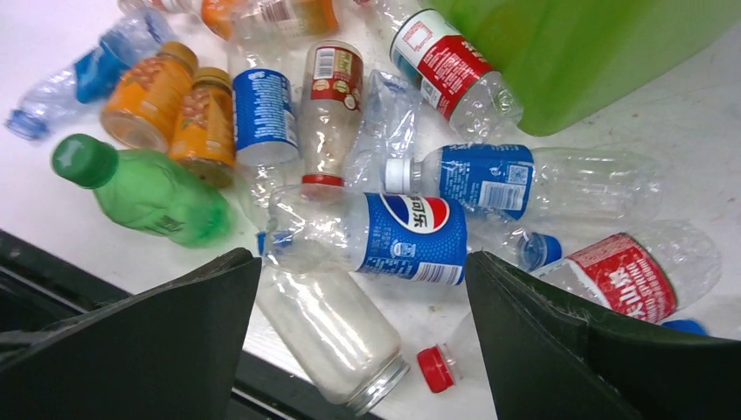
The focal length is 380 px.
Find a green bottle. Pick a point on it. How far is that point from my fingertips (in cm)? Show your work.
Where the fingertips would meet: at (360, 256), depth ≈ 14.9 cm
Green bottle: at (153, 196), depth ≈ 26.7 cm
Forward = object depth − fingertip depth = 26.7 − 14.9 = 11.8 cm
Right of the fingertips ≈ -14.9 cm
Down from the fingertips ≈ -2.7 cm
Distance = √(forward² + right² + down²) = √(11.8² + (-14.9)² + (-2.7)²) = 19.2 cm
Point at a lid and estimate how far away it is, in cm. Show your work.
Position in the image: (83, 157)
Opposite edges: (74, 182), (95, 139)
Apparent span = √((95 − 74)² + (182 − 139)²) = 48 px
Actual span ≈ 2.9 cm
Depth = focal length × actual span / apparent span = 380 × 2.9 / 48 = 23.0 cm
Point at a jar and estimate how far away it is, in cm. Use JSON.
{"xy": [202, 144], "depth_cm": 33.3}
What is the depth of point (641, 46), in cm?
24.7
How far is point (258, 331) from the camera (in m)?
0.342
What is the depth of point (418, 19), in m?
0.338
